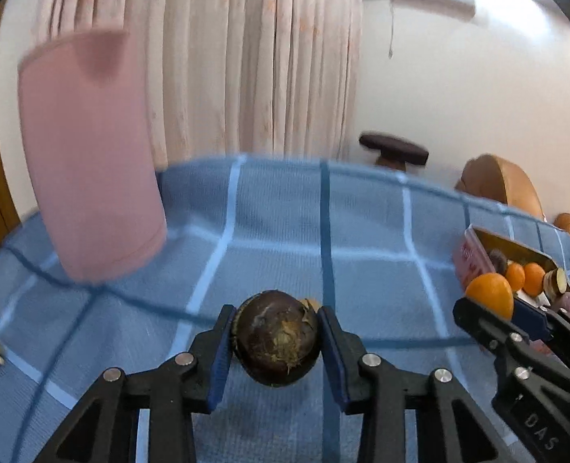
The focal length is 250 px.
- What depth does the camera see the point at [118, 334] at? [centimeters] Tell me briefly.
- Estimated at 14.2 cm.
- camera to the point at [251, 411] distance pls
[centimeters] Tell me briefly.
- Close to 11.5 cm.
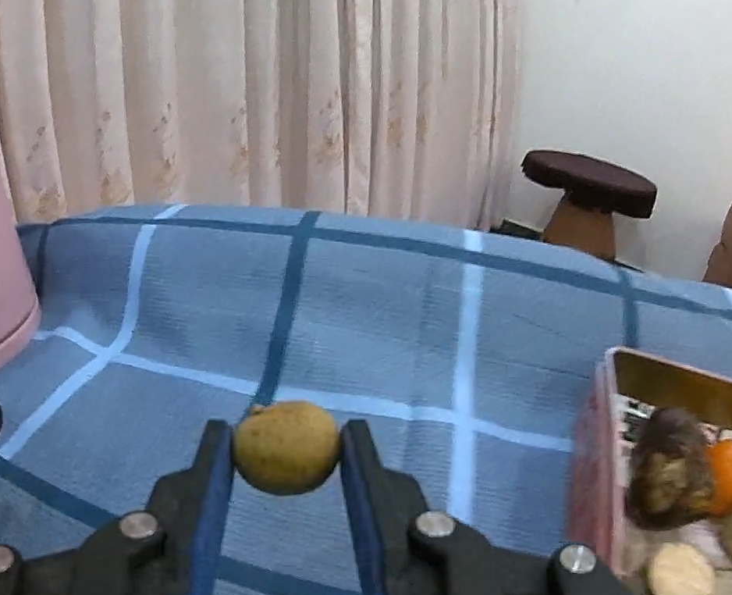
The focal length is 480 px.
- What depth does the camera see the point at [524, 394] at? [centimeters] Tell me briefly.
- Estimated at 24.9 cm.
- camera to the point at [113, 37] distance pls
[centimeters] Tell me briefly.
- Close to 74.0 cm.
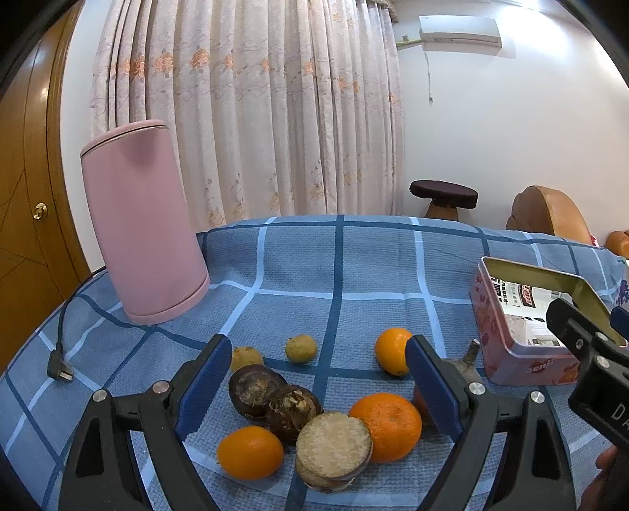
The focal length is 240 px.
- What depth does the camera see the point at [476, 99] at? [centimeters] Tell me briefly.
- Estimated at 148.0 cm.
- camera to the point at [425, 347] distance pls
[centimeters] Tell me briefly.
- Close to 9.3 cm.
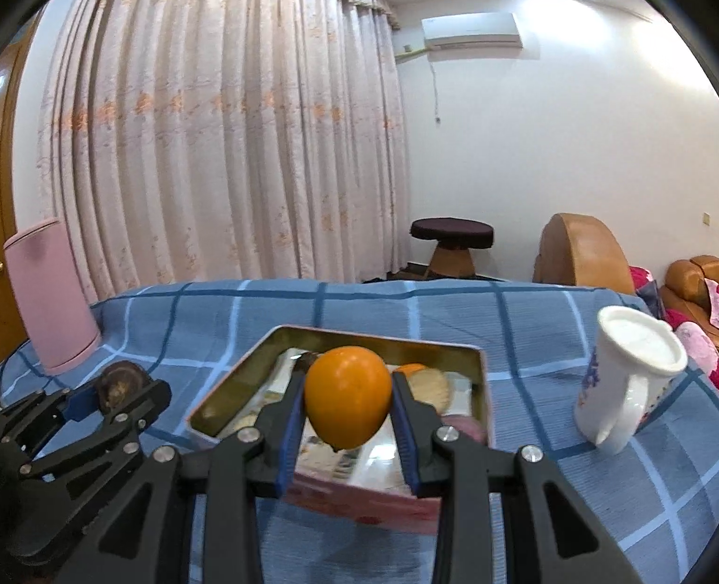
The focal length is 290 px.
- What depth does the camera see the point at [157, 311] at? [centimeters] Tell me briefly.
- Estimated at 33.7 cm.
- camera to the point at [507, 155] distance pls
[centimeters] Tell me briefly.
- Close to 191.0 cm.
